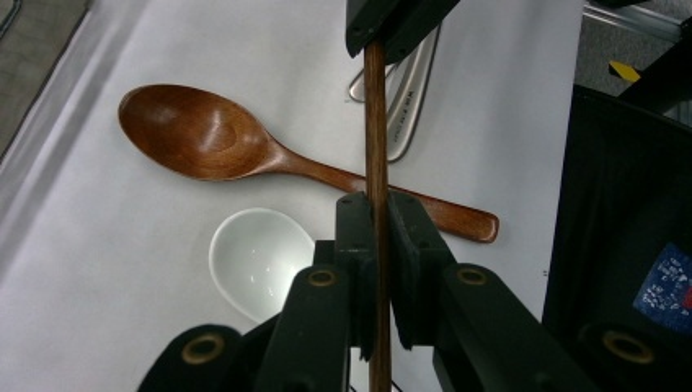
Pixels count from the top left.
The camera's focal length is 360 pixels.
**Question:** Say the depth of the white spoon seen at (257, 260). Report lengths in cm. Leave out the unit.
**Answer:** 15.0

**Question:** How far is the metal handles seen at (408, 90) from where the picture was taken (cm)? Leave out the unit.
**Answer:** 18.7

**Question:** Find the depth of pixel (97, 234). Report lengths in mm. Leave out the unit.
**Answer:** 157

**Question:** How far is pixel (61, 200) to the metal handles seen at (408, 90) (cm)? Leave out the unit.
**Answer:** 17.4

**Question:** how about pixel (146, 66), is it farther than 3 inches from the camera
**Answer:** Yes.

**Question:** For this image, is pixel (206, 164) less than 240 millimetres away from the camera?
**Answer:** Yes.

